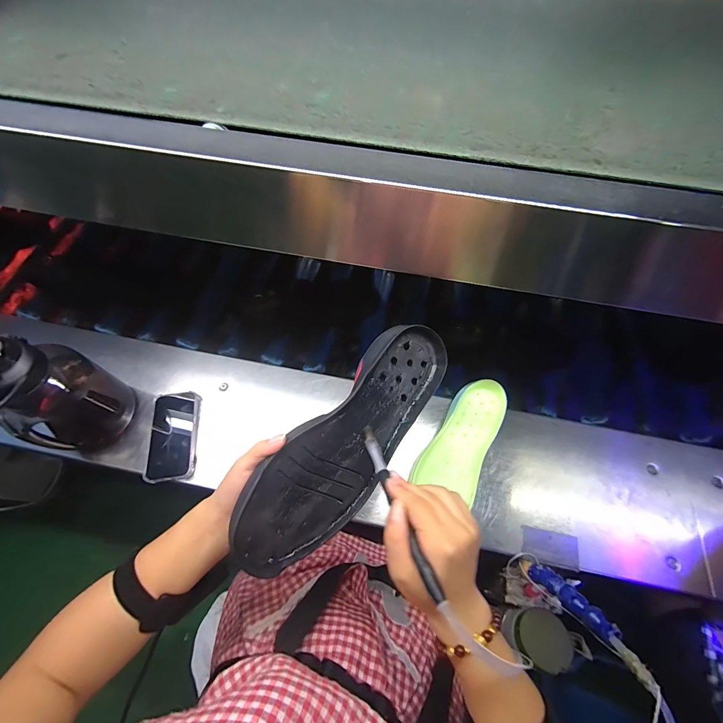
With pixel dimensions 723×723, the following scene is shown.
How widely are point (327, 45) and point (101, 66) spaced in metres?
0.24

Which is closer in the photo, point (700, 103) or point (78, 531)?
point (700, 103)

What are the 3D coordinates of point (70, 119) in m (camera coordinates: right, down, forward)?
(-0.264, -0.219, 0.303)

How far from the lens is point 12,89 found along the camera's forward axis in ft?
1.05

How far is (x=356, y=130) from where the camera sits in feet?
1.00

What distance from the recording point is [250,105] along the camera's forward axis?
0.32 meters

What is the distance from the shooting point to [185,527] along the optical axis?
0.33m

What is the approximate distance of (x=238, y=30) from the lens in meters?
0.41

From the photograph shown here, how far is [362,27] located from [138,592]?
0.65 metres

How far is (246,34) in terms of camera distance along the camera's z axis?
0.40 m

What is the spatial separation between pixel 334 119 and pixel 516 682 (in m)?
0.51

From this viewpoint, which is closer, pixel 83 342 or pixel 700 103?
pixel 700 103

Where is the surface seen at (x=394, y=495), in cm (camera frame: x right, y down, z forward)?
(2.9, 11.8, 29.3)

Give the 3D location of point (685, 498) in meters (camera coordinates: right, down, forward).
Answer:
(0.557, 0.235, 0.573)

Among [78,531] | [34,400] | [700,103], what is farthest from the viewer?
[78,531]

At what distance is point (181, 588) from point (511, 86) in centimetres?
59.6

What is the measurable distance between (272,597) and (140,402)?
41.7 cm

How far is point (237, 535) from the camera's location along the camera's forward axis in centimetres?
30.7

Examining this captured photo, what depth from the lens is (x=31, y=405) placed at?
51.6 centimetres

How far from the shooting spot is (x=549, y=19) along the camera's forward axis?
42.0cm

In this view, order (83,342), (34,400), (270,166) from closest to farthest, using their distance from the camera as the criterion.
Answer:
1. (270,166)
2. (34,400)
3. (83,342)

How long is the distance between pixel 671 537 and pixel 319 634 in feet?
1.89

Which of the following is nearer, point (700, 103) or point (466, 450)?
point (700, 103)
